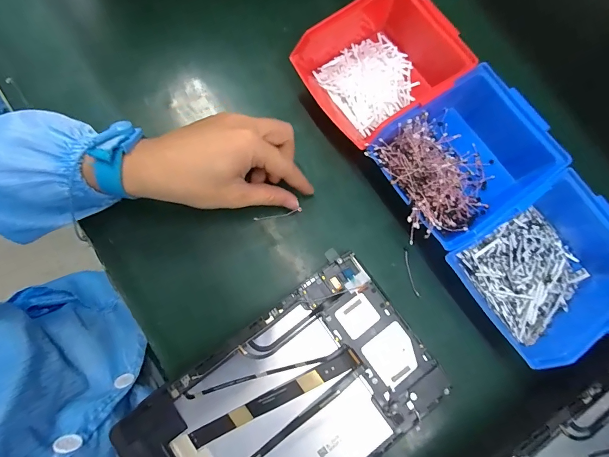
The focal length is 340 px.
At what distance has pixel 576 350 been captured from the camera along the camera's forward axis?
0.277 m

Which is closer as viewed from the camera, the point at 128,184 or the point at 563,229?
the point at 128,184

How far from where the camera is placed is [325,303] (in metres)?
0.304

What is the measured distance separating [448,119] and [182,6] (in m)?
0.434

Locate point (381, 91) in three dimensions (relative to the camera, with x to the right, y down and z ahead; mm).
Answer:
(81, -143, 359)

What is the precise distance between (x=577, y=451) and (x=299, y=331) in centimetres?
24.1

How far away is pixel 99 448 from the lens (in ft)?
0.991

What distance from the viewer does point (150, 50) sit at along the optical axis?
0.555 meters

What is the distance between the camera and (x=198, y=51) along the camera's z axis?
0.580 m

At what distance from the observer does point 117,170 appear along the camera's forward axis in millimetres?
256

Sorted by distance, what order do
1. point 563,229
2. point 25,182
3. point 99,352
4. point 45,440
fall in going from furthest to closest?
point 99,352, point 563,229, point 45,440, point 25,182

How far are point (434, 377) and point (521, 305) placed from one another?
0.109 meters

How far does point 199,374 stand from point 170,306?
68 millimetres

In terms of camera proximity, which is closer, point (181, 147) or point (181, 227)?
point (181, 147)

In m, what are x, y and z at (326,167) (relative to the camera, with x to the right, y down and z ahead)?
(0.022, -0.062, 0.350)

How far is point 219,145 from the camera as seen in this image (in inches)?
10.33

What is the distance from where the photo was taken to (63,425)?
0.964 ft

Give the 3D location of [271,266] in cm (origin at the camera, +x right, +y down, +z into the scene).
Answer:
(-3.2, 3.7, 33.4)

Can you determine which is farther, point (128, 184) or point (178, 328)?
point (178, 328)

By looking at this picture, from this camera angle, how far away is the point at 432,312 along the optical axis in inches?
13.09

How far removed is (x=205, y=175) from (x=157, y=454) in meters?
0.222

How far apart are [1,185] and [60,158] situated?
41 millimetres

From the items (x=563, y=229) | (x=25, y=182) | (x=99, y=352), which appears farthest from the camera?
(x=99, y=352)
